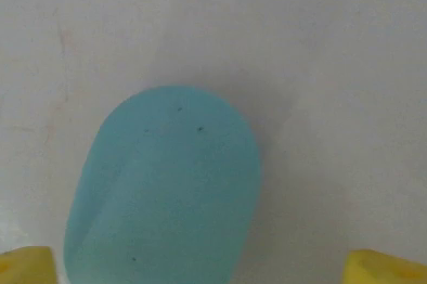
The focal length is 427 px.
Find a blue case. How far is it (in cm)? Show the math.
Location: (164, 225)
Endpoints: (78, 185), (245, 237)
Apparent size = sqrt((245 - 78)^2 + (237 - 185)^2) = 175 px
Real size: about 4.3 cm
Depth = focal length * real size / apparent size = 427 * 4.3 / 175 = 10.5 cm
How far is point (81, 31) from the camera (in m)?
0.120
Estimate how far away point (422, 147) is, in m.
0.118
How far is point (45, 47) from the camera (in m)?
0.121
